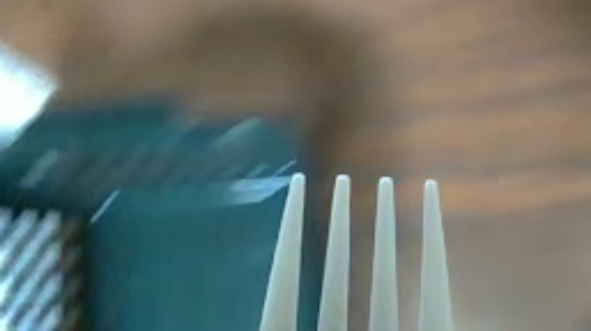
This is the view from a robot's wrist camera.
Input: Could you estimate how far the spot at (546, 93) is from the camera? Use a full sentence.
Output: The spot at (546, 93) sits 12.1 in from the camera.
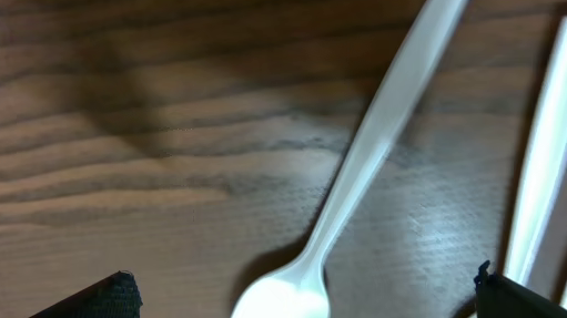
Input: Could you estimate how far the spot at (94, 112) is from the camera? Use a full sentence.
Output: The spot at (94, 112) sits 4.9 in from the camera.
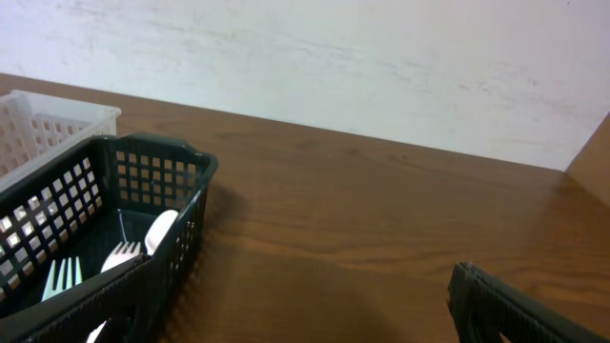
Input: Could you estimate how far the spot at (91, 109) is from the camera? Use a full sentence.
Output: The spot at (91, 109) sits 13.4 in from the camera.
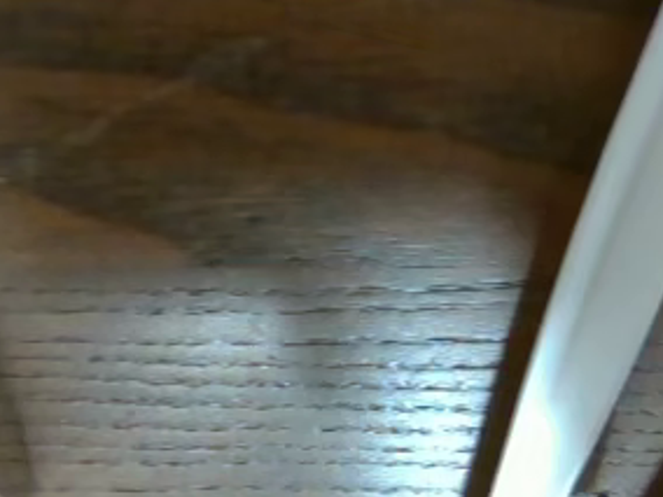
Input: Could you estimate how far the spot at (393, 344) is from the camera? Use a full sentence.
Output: The spot at (393, 344) sits 3.6 in from the camera.
